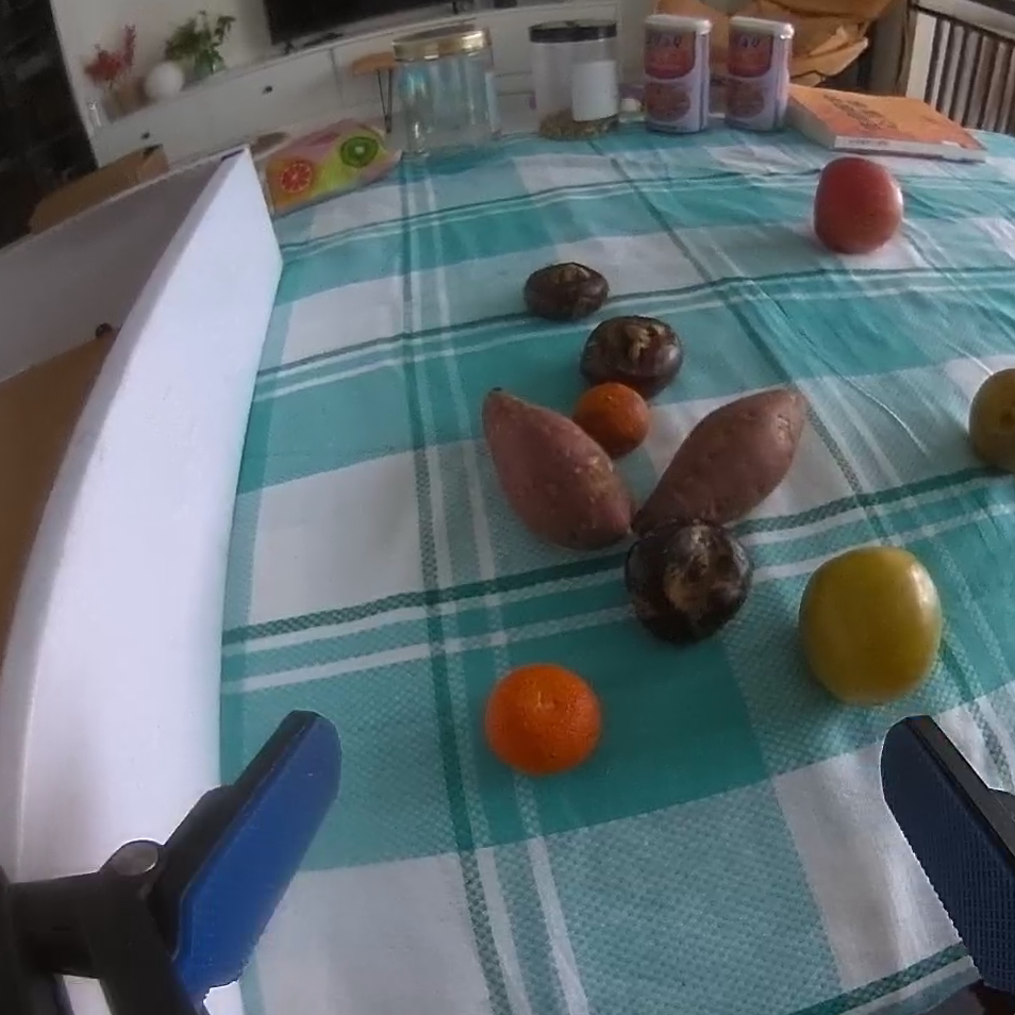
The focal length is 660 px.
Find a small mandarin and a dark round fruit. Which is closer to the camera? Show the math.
Small mandarin: at (544, 718), depth: about 18.4 cm
Dark round fruit: at (687, 580), depth: about 21.3 cm
Compare the depths: 18.4 < 21.3
Answer: small mandarin
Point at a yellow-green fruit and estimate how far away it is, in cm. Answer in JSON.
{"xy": [871, 622], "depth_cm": 18.3}
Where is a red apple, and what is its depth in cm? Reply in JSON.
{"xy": [855, 202], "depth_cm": 35.9}
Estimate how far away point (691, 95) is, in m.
0.519
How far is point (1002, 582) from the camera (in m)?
0.234
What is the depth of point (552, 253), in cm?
39.6
